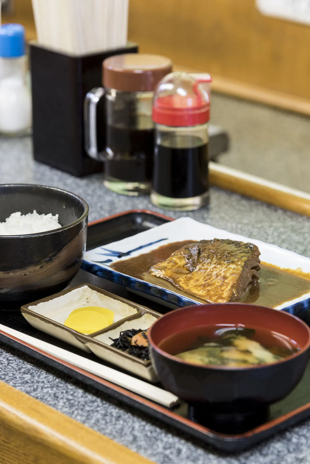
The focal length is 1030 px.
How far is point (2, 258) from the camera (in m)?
0.808
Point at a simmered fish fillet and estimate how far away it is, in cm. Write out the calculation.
Pixel: (211, 269)
Edges: (150, 272), (259, 267)
Apparent size = sqrt((259 - 150)^2 + (272 - 267)^2) = 109 px
Physical size ≈ 9.0 cm
Depth = focal length * physical size / apparent size = 1030 * 9.0 / 109 = 85.0 cm
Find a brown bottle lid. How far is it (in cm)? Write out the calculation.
Pixel: (134, 72)
Edges: (102, 75), (171, 67)
Apparent size = sqrt((171 - 102)^2 + (75 - 67)^2) = 69 px
Physical size ≈ 7.2 cm
Depth = focal length * physical size / apparent size = 1030 * 7.2 / 69 = 107.5 cm
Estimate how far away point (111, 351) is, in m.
0.759
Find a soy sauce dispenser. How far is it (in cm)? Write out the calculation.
Pixel: (181, 142)
Edges: (179, 209), (183, 72)
Apparent size = sqrt((183 - 179)^2 + (209 - 72)^2) = 137 px
Physical size ≈ 13.9 cm
Depth = focal length * physical size / apparent size = 1030 * 13.9 / 137 = 104.5 cm
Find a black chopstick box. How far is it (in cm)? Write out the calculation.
Pixel: (66, 106)
Edges: (62, 170), (68, 55)
Apparent size = sqrt((68 - 62)^2 + (170 - 55)^2) = 115 px
Physical size ≈ 12.8 cm
Depth = focal length * physical size / apparent size = 1030 * 12.8 / 115 = 114.6 cm
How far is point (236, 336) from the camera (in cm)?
73.6
